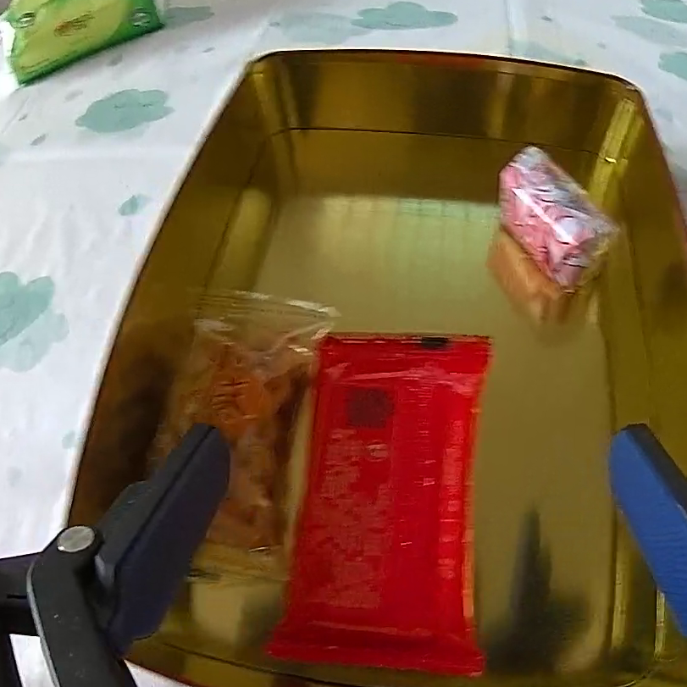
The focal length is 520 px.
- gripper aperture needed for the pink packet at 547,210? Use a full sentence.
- The span of the pink packet at 547,210 from edge to edge is 3.2 cm.
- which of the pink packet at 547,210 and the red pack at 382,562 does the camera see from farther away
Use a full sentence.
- Ranking the pink packet at 547,210 and the red pack at 382,562 by depth, the farther comes out as the pink packet.
